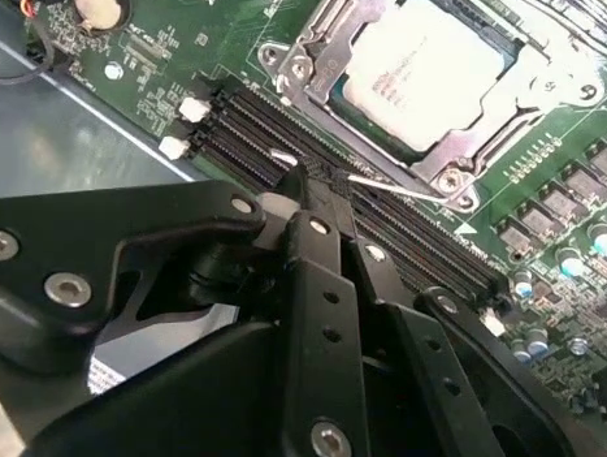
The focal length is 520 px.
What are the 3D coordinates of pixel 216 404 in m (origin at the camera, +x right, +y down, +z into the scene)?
(-0.012, 0.023, 0.069)

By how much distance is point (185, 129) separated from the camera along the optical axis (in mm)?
198

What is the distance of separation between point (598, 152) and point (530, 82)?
3.4 cm

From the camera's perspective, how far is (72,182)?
235mm

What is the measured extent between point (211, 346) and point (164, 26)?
0.517ft

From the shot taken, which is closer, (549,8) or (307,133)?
(549,8)

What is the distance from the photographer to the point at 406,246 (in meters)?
0.220

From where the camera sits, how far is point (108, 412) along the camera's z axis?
0.197 feet

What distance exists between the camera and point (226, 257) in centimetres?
10.8

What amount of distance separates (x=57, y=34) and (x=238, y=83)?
83 millimetres

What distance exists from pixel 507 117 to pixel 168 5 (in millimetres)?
130

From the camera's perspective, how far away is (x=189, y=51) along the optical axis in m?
0.199

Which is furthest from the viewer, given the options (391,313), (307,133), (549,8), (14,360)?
(307,133)

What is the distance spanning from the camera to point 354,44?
176mm

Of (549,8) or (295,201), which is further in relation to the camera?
(549,8)

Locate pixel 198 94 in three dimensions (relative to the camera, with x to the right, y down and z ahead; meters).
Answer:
(-0.039, -0.050, 0.189)

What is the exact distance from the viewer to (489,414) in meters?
0.102

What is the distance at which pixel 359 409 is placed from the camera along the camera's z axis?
7.0cm

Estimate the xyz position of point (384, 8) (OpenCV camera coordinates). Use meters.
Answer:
(0.026, -0.071, 0.167)

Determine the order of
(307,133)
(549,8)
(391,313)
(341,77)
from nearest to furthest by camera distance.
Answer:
(391,313), (549,8), (341,77), (307,133)

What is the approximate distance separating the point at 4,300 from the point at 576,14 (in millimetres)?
172

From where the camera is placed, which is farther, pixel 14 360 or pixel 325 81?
pixel 325 81

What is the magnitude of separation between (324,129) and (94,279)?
0.142 m
